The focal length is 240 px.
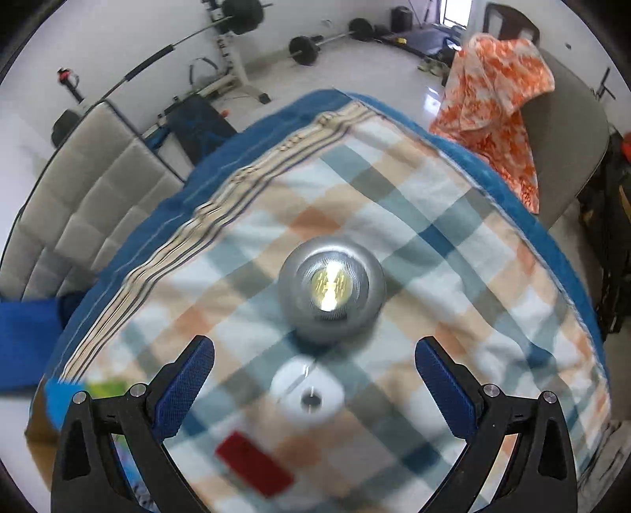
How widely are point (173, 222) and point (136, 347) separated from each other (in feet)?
0.47

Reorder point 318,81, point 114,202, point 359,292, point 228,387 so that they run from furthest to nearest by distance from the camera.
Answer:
point 318,81 > point 114,202 > point 228,387 > point 359,292

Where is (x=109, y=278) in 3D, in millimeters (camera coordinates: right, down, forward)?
(-256, 14, 226)

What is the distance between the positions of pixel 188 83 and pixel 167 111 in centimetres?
28.6

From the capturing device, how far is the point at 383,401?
16.5 cm

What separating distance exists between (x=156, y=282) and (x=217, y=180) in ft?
0.40

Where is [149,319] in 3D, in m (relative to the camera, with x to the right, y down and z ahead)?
(-0.171, 0.054, 0.208)

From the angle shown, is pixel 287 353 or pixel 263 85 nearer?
pixel 287 353

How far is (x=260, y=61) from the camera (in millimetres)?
1493

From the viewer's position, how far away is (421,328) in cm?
17.1

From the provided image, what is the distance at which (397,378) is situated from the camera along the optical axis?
168mm

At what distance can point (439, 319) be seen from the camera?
0.17 m

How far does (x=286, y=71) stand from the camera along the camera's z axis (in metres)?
1.48

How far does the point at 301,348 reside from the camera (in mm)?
185

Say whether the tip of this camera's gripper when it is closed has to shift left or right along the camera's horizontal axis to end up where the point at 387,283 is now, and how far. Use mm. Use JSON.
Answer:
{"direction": "right", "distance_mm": 56}

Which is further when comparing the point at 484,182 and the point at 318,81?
the point at 318,81

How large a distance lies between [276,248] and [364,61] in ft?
7.07

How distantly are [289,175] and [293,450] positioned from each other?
0.796 ft

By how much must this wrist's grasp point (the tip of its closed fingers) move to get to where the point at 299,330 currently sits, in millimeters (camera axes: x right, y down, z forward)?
(-10, 3, 23)

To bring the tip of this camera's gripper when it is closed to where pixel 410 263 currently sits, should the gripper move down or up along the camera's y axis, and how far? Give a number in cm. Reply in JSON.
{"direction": "up", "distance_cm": 4.0}

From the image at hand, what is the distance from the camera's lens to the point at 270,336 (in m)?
0.19

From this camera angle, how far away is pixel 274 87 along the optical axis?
1.41 metres

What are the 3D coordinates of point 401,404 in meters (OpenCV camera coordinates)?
(0.069, 0.108, 0.162)

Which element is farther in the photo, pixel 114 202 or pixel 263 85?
pixel 263 85

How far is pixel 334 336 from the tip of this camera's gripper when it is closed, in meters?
0.03

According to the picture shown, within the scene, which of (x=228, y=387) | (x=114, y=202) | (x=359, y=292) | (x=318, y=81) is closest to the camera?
(x=359, y=292)

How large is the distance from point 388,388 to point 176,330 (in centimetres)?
19.6
